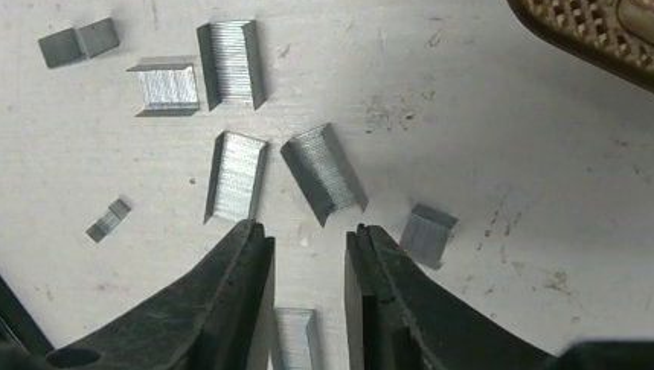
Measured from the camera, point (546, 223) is 168 mm away.
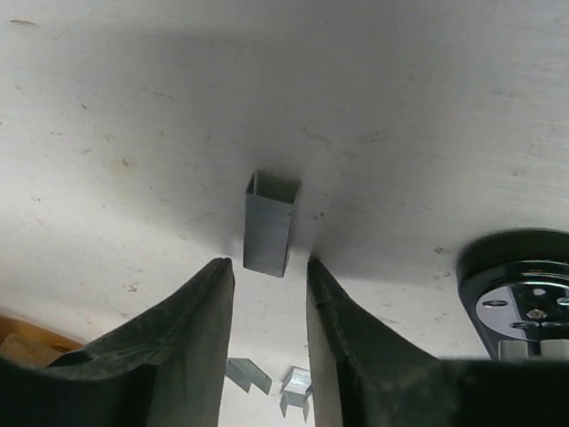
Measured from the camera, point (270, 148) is 114 mm away.
